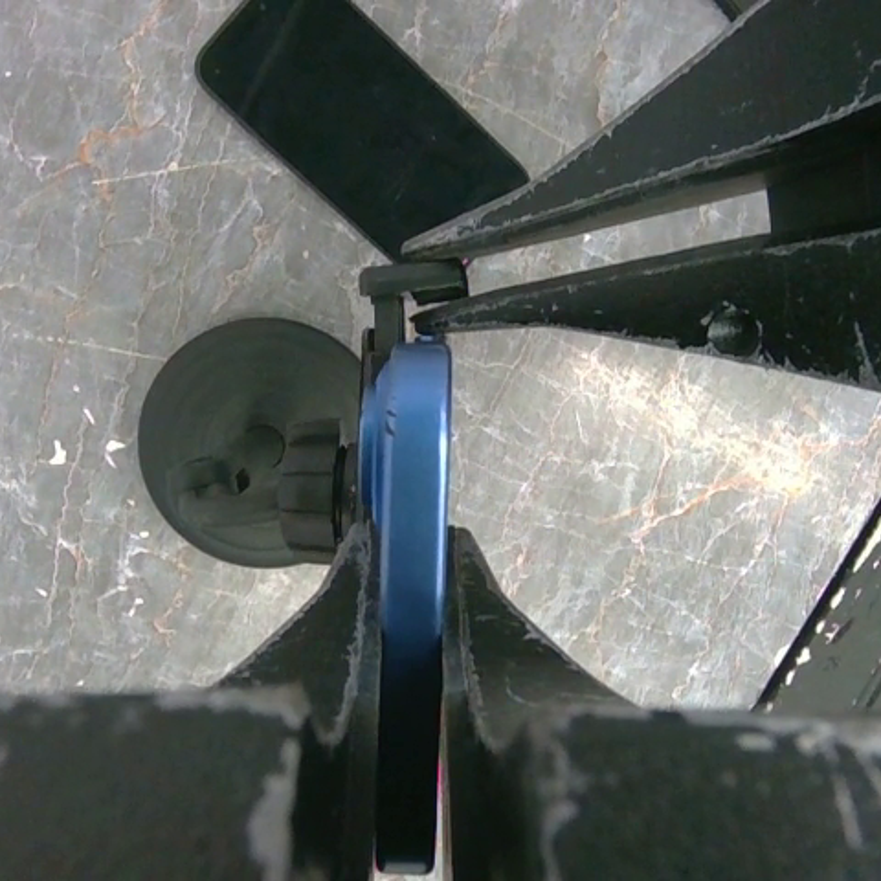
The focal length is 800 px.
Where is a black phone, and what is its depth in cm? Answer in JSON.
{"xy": [307, 74], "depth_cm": 34.5}
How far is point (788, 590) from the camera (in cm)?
39.0
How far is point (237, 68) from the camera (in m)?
0.342
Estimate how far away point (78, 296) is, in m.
0.351
